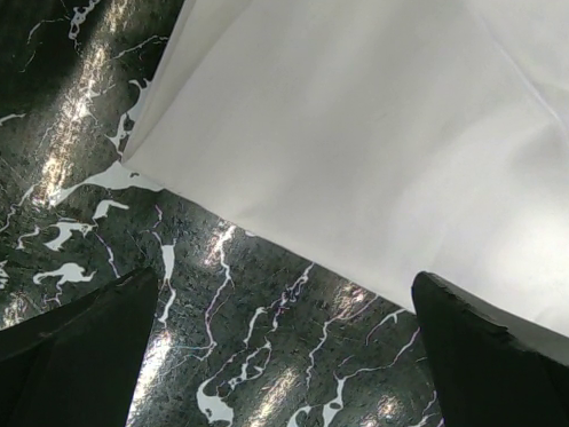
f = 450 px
The spot at 196,352 to the spot at 556,26, how far? Report lengths in inches. Reply in plain English.
=> Estimated: 7.7 inches.
How far away does the spot at 440,84 sit from the point where this was shot? Report lengths in inches. Reply in plain English.
=> It's about 6.3 inches away.
Quick one: the spot at 56,374 or the spot at 115,265, which is farther out from the camera? Reply in plain English.
=> The spot at 115,265 is farther.
distance camera the spot at 252,132
Report lengths in inches. Reply in plain English.
=> 6.3 inches, roughly.
As seen in the photo, which lies farther from the camera: the spot at 196,352 or the spot at 142,240? Reply in plain English.
=> Probably the spot at 196,352.
Quick one: depth of the spot at 556,26? Report lengths in inches. Reply in plain English.
=> Roughly 6.1 inches from the viewpoint.
